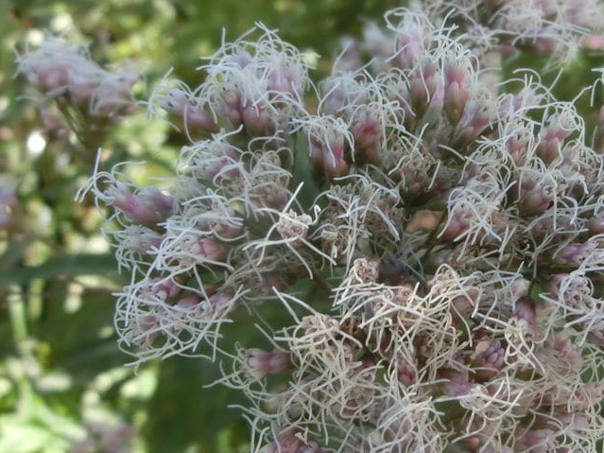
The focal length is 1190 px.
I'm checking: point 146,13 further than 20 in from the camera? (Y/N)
N
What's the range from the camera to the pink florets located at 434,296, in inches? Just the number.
6.4
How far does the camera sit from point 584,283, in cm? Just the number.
16.6
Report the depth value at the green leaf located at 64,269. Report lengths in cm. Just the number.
20.0
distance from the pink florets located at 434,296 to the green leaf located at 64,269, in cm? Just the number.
7.4
